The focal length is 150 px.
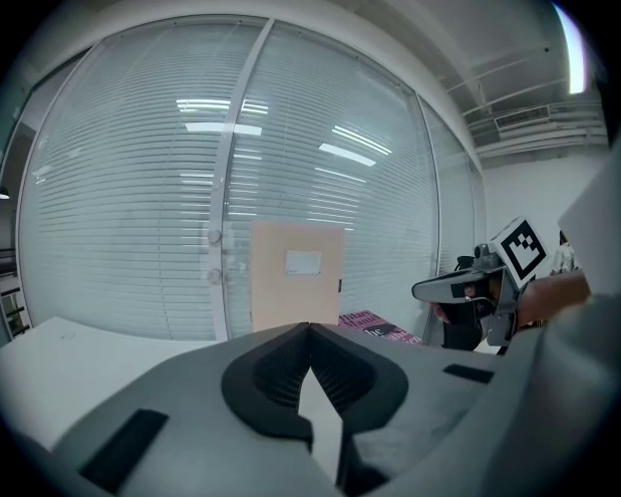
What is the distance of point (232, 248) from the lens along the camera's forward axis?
38.2cm

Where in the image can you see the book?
[375,325]

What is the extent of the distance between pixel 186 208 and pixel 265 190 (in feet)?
0.72

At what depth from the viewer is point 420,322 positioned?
0.78 m

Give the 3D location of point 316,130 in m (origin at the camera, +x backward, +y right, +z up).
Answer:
(-0.455, 0.021, 0.419)

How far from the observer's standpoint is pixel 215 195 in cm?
33.1

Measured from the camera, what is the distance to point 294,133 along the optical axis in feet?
1.40

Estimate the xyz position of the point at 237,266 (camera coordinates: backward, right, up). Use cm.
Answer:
(-38.8, -20.0, -4.9)

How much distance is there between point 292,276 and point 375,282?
0.40 metres

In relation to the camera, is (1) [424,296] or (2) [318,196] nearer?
(1) [424,296]

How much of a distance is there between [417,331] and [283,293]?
38.00 inches

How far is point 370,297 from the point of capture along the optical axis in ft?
1.89

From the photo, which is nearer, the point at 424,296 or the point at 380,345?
the point at 380,345

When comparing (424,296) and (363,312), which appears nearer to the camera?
(424,296)

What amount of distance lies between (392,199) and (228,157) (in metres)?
0.64

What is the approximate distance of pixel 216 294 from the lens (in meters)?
0.35

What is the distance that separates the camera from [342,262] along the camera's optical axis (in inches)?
16.09

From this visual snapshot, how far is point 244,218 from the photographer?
15.41 inches
